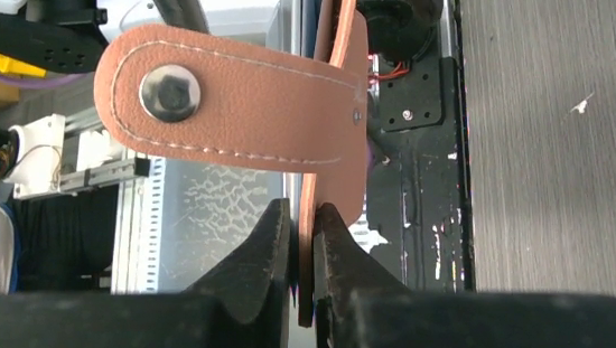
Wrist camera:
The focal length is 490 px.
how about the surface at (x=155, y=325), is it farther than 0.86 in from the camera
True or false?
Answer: true
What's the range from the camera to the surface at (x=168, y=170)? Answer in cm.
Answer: about 74.1 cm
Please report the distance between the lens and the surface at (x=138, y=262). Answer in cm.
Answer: about 75.3 cm
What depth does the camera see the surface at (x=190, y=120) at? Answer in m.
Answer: about 0.096 m
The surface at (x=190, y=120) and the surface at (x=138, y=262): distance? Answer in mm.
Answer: about 714 mm
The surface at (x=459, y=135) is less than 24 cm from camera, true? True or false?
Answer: false
